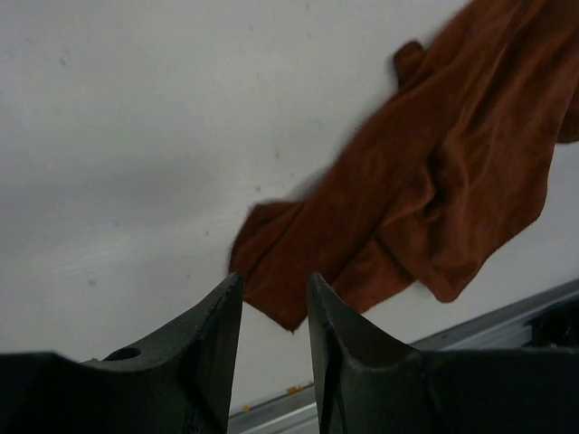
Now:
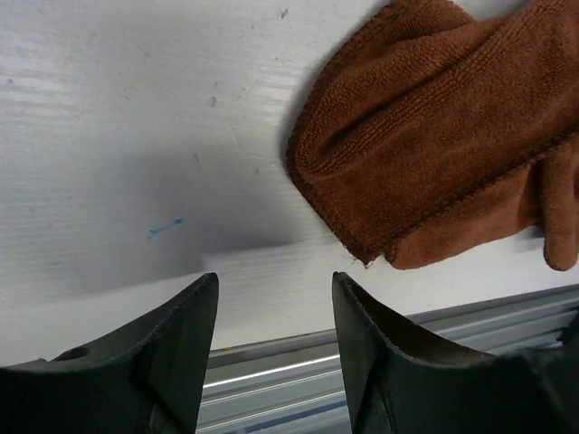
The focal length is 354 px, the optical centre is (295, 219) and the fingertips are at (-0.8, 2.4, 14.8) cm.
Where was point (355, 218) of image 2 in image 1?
[281, 308]
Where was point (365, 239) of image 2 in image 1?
[290, 318]
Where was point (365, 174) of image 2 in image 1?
[275, 285]
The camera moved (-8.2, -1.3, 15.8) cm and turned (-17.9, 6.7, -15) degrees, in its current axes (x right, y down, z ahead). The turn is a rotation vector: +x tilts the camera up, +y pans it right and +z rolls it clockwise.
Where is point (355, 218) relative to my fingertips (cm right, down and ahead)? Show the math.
Match in image 1: (281, 308)
Lens distortion: small
With the camera's turn undone = (281, 308) rotated by (17.9, -6.7, 15) degrees = (232, 185)
Shift in x = 232 - 355 = -123 px
Pixels from centre = 232 - 295 = -63 px
Depth = (focal length * move right - pixels from centre * move ahead) / shift = (354 * (-8.2) - (-63) * 15.8) / (-123) = (-2902.8 - (-995.4)) / (-123) = -1907.4 / (-123) = 15.5 cm
Right of the camera = (x - centre x) * depth / focal length = (355 - 295) * 15.5 / 354 = 2.6 cm
Down from the camera = (y - centre y) * depth / focal length = (218 - 219) * 15.5 / 354 = 0.0 cm
Offset = (right, down, depth) - fingertips = (2.6, 0.0, 15.5) - (-0.8, 2.4, 14.8) = (3.4, -2.4, 0.7) cm
Between the fingers? no
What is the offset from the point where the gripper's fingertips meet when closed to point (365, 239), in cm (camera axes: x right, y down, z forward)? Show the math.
Match in image 1: (290, 318)
Lens distortion: small
With the camera's turn undone = (290, 318) rotated by (17.9, -6.7, 15) degrees = (239, 197)
Shift in x = 239 - 365 = -126 px
Pixels from centre = 239 - 295 = -56 px
Depth = (focal length * move right - pixels from centre * move ahead) / shift = (354 * (-8.2) - (-56) * 15.8) / (-126) = (-2902.8 - (-884.8)) / (-126) = -2018 / (-126) = 16.0 cm
Right of the camera = (x - centre x) * depth / focal length = (365 - 295) * 16.0 / 354 = 3.2 cm
Down from the camera = (y - centre y) * depth / focal length = (239 - 219) * 16.0 / 354 = 0.9 cm
Offset = (right, down, depth) - fingertips = (3.2, 0.9, 16.0) - (-0.8, 2.4, 14.8) = (4.0, -1.5, 1.2) cm
Between the fingers? no
